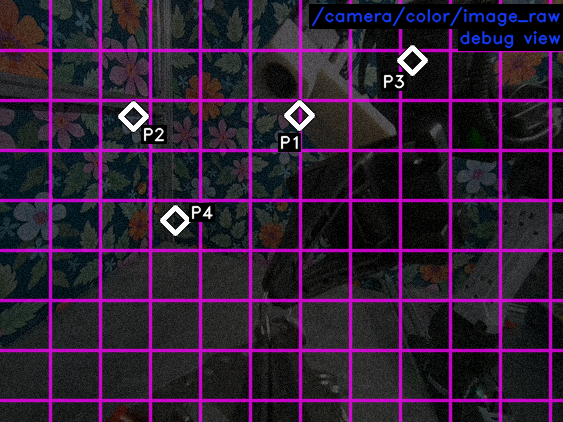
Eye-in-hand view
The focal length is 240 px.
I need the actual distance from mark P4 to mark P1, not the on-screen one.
76.8 cm.

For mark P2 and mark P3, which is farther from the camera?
Mark P2.

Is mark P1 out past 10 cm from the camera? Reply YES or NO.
YES.

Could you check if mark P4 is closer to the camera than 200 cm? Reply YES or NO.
YES.

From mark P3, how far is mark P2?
66.6 cm.

